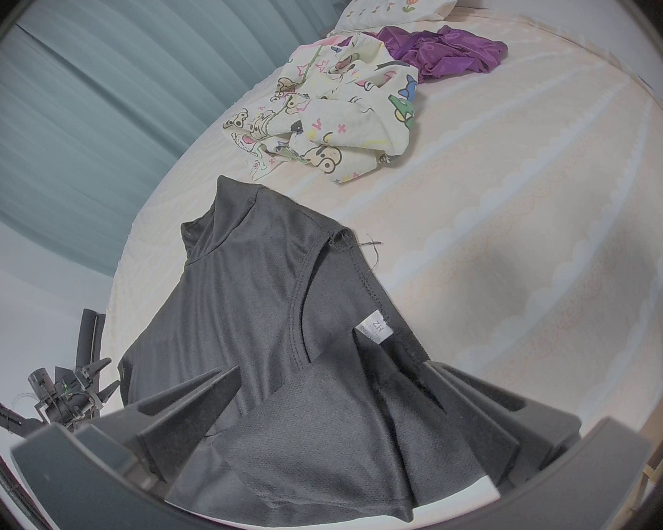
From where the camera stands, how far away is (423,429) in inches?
3.59

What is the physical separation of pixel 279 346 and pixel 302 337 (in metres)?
0.022

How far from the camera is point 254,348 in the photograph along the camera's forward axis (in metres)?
0.163

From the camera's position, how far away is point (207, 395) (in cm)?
5.9

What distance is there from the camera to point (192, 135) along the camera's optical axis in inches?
40.20

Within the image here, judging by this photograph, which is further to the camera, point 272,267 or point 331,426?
point 272,267

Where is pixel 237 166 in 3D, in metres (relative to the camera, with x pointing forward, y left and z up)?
(0.341, 0.182, 0.194)

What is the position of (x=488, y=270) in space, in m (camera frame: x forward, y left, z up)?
(0.113, -0.105, -0.004)

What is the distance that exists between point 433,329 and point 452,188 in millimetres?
112

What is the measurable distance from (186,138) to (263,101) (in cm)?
132.1

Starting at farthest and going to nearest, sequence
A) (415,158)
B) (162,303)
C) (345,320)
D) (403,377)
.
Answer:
1. (162,303)
2. (415,158)
3. (345,320)
4. (403,377)

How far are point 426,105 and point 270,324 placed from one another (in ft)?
0.991

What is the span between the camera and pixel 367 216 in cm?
16.9

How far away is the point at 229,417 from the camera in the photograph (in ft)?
0.487

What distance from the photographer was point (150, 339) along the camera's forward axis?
0.869 ft

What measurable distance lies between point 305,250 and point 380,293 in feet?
0.234

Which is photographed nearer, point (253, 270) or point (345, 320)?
point (345, 320)

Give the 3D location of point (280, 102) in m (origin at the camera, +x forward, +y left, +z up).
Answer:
(0.215, 0.066, 0.215)

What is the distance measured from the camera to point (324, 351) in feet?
0.451

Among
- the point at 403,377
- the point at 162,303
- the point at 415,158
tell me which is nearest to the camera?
the point at 403,377

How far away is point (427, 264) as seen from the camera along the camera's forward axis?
0.438 feet

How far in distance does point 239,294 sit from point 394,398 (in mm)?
170

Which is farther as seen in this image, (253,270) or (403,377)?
(253,270)
